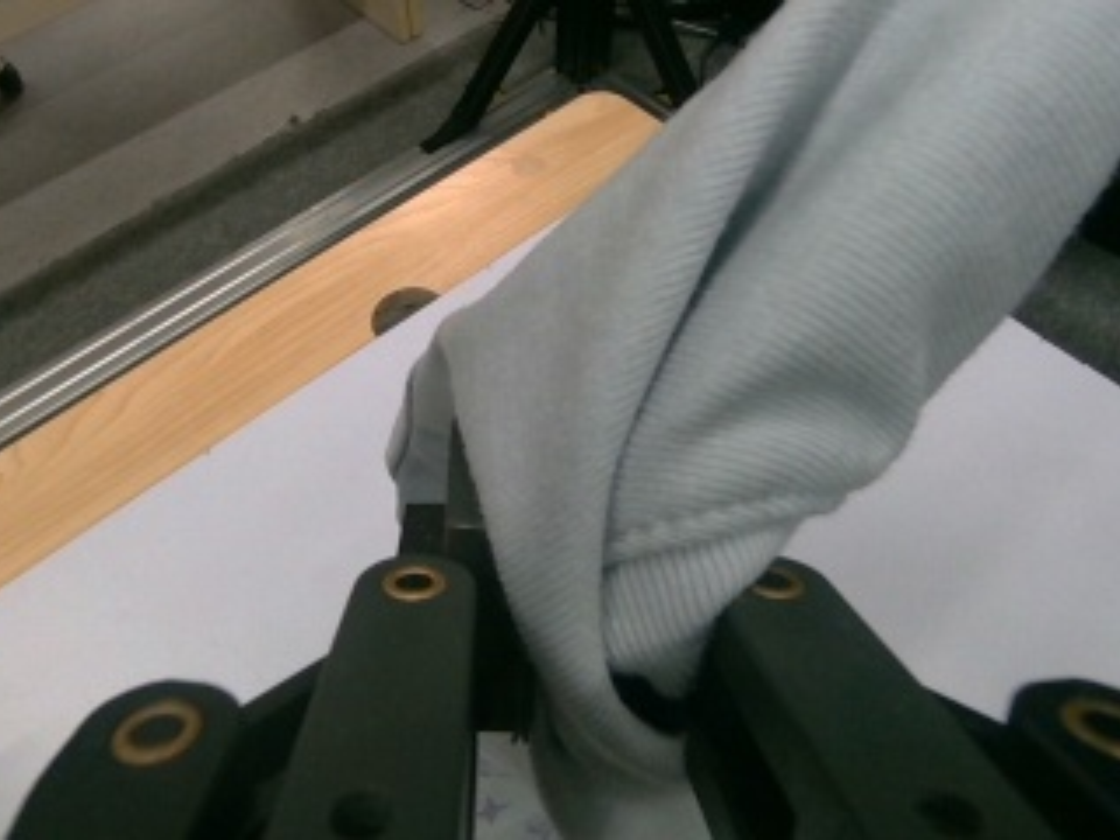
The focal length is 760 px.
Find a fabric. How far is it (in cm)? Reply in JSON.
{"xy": [694, 369], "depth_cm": 6.8}
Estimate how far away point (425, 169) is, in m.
1.39
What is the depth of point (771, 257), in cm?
6.5
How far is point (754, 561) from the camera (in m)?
0.07
